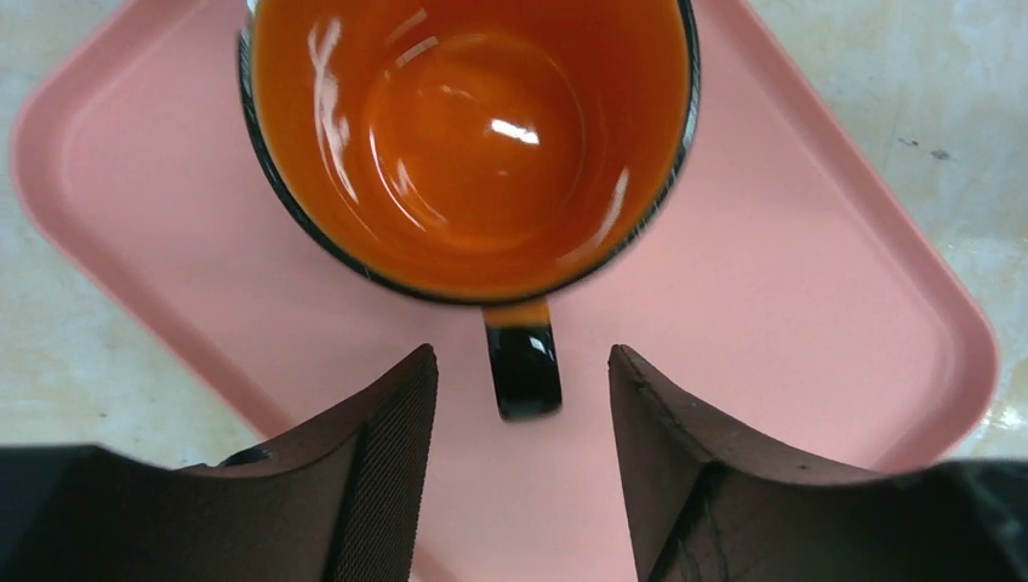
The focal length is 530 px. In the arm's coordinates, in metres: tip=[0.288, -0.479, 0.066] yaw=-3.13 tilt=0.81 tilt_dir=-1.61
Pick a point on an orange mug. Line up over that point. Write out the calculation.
Orange mug: pixel (497, 209)
Going straight down, the gripper lands at: (517, 336)
Gap right in the picture ≈ -0.008 m
Gap up in the picture ≈ 0.043 m
Picture right, in the arm's axes = (cos(yaw), sin(yaw)) = (cos(-3.13), sin(-3.13)) = (-1.000, -0.012)
Picture up, in the arm's axes = (-sin(yaw), cos(yaw)) = (0.012, -1.000)
Move = gap right · picture right + gap up · picture up = -0.008 · (-1.000, -0.012) + 0.043 · (0.012, -1.000) = (0.009, -0.043) m
Goal = tip + move = (0.288, -0.479) + (0.009, -0.043) = (0.297, -0.522) m
Distance to move = √(0.009² + (-0.043)²) = 0.044 m
Lined up already (within 0.02 m)? 0.044 ≥ 0.02, so no
